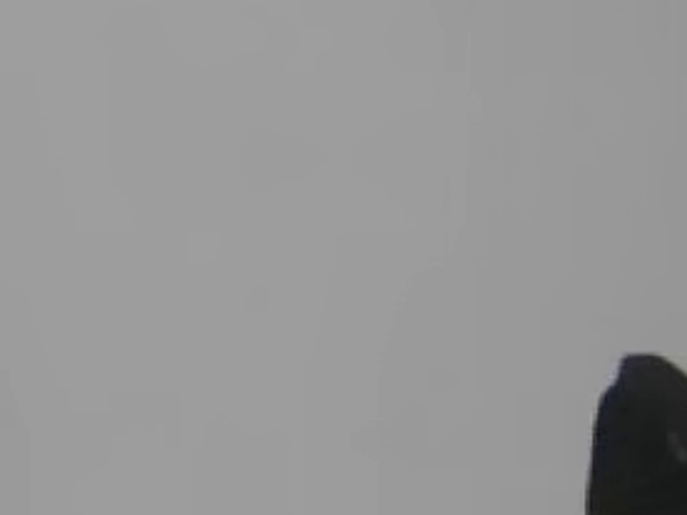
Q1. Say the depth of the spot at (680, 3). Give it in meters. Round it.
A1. 0.55 meters

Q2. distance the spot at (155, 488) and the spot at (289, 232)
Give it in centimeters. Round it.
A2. 16 centimeters

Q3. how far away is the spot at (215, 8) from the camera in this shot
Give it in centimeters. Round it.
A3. 56 centimeters

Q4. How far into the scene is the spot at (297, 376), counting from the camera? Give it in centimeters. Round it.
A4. 61 centimeters

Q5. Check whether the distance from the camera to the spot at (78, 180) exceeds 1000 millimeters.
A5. no

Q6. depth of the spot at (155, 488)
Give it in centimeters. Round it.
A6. 64 centimeters

